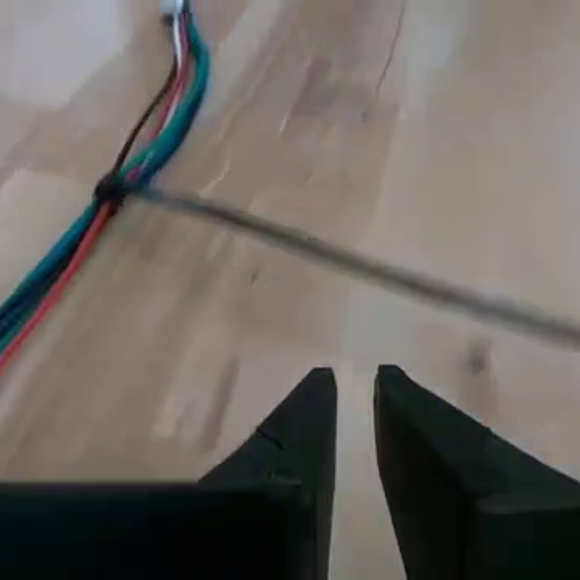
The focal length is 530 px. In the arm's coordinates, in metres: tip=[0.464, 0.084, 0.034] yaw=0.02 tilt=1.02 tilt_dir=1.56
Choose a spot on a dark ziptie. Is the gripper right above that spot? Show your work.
Dark ziptie: at (108, 190)
Going straight down, the gripper lands at: (335, 452)
Error right in the picture ≈ -0.078 m
Error up in the picture ≈ 0.092 m
Picture right, in the arm's axes = (cos(yaw), sin(yaw)) = (cos(0.02), sin(0.02)) = (1.000, 0.020)
Picture up, in the arm's axes = (-sin(yaw), cos(yaw)) = (-0.020, 1.000)
Move = error right · picture right + error up · picture up = -0.078 · (1.000, 0.020) + 0.092 · (-0.020, 1.000) = (-0.080, 0.090) m
Target = tip + move = (0.464, 0.084) + (-0.080, 0.090) = (0.384, 0.174) m
Length of the move = √((-0.080)² + 0.090²) = 0.120 m
Lined up (within 0.02 m)? 0.120 ≥ 0.02, so no
